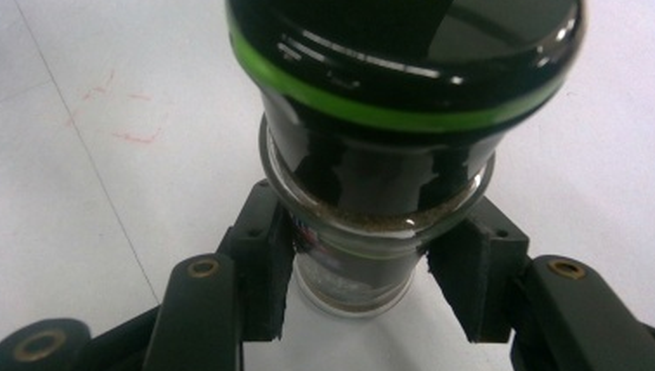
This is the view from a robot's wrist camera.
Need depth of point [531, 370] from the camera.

Around 6.3 cm.

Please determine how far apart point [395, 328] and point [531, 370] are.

6.5 cm

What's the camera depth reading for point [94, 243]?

Close to 14.0 cm.

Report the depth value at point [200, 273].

It's about 6.3 cm away.

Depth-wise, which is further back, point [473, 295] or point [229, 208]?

That's point [229, 208].

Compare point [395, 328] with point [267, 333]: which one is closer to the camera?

Point [267, 333] is nearer the lens.

